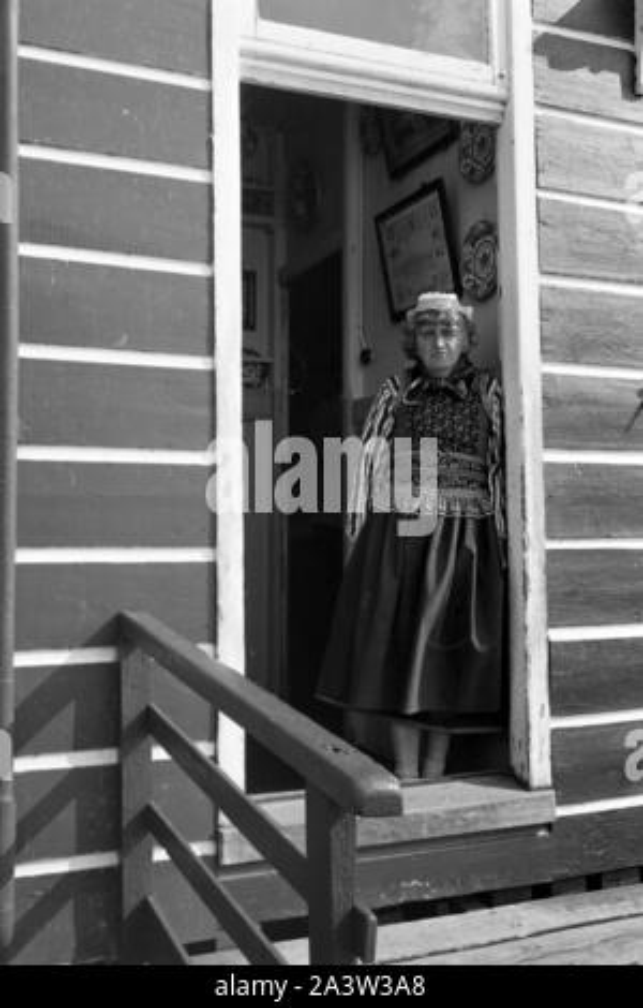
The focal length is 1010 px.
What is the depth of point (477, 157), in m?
3.47
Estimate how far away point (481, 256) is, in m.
3.42
